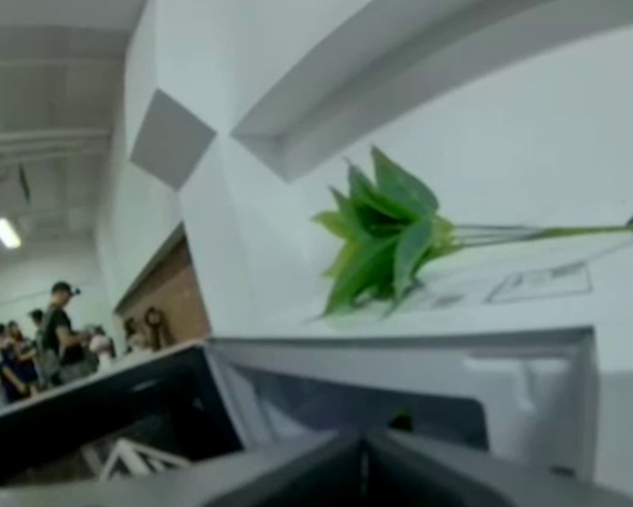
* **the spot at pixel column 580, row 182 z-depth (centimetres):** 35
* **distance between the spot at pixel column 220, row 145 and the spot at pixel column 418, row 370 (centimetres):** 78
* **the spot at pixel column 473, row 300-the spot at pixel column 203, row 227 closer to camera:** spot at pixel column 473, row 300
* **the spot at pixel column 220, row 145 depth from viewpoint (centimetres):** 75
